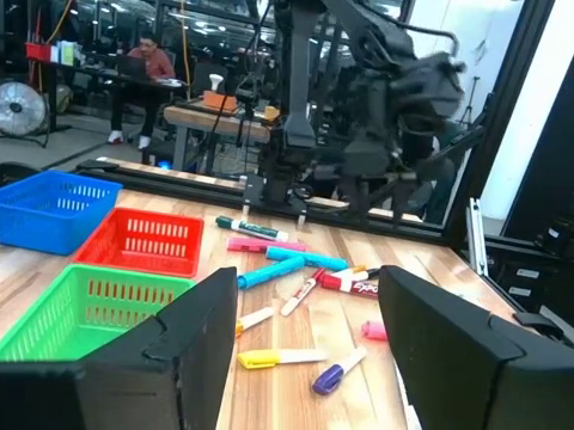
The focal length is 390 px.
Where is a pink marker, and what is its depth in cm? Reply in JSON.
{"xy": [240, 244], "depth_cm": 57.1}
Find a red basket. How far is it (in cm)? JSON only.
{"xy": [142, 240], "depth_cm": 50.1}
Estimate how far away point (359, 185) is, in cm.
54.1
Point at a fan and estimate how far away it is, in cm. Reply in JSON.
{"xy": [14, 106], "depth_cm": 336.2}
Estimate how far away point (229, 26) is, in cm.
376.8
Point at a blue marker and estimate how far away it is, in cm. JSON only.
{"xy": [254, 278], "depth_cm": 47.5}
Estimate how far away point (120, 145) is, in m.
3.79
